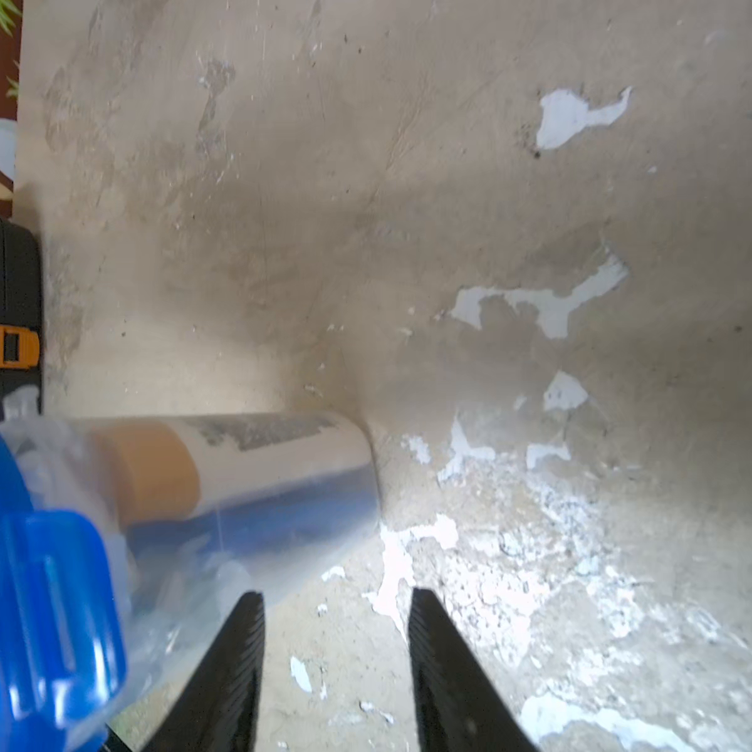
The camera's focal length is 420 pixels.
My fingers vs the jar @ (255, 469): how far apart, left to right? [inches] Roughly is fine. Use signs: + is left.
1
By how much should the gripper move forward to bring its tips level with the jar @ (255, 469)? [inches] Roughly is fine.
2
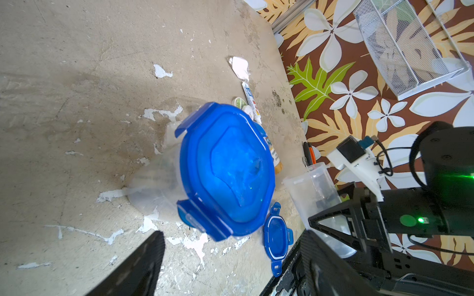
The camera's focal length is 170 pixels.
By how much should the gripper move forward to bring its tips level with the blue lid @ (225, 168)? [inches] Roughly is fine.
1
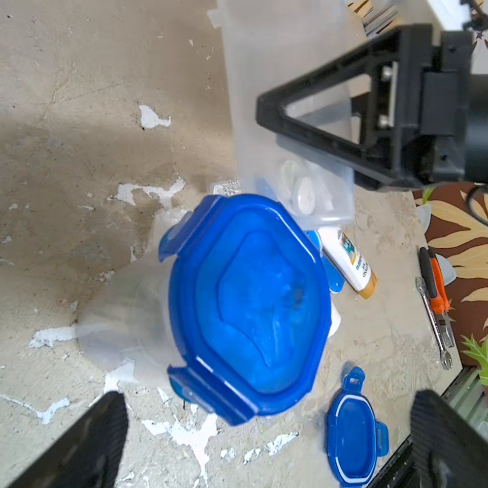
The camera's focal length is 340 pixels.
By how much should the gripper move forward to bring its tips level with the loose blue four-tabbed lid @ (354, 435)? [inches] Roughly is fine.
7
